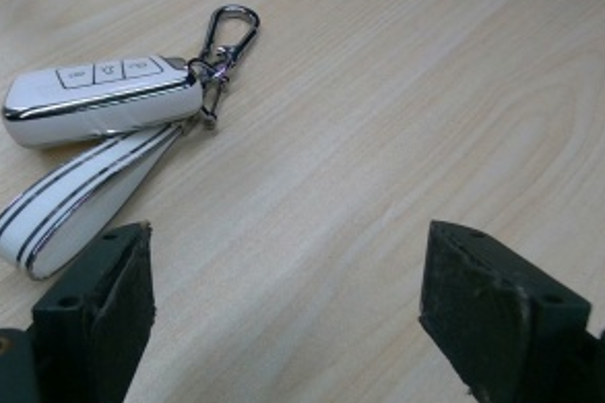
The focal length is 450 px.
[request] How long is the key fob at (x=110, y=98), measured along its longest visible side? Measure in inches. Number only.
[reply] 2.5
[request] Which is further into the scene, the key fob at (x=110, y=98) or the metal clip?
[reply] metal clip
